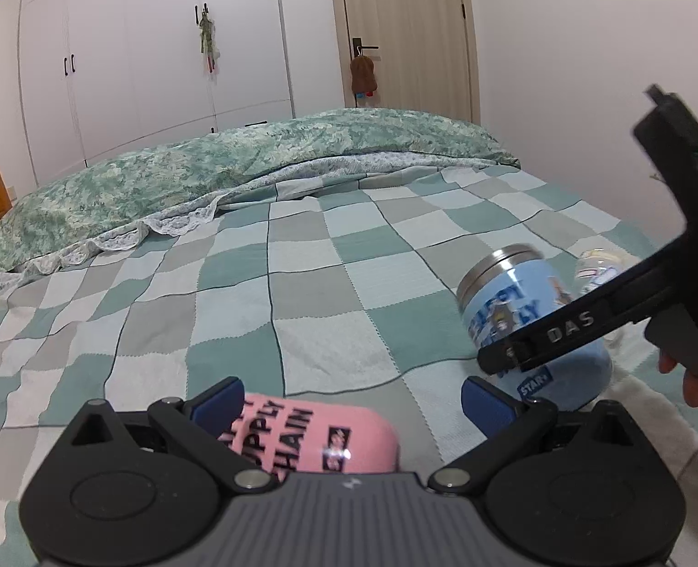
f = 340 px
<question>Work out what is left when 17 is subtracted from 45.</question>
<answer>Subtracting 17 from 45 leaves 28.</answer>
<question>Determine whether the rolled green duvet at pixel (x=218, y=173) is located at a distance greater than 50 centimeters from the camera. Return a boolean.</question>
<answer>true</answer>
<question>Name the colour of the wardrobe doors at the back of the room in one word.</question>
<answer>White</answer>
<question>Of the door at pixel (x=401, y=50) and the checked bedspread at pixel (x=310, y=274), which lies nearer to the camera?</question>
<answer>the checked bedspread</answer>
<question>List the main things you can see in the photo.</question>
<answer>There is a bed with a checked cover, a green patterned duvet, a pink cylindrical object, a blue cylindrical container, a clear container, white wardrobes, a wooden door and a black gripper.</answer>
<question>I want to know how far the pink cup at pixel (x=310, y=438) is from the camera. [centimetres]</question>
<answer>approximately 14.5 centimeters</answer>
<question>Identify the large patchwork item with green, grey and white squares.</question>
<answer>It is a checked bedspread covering the bed.</answer>
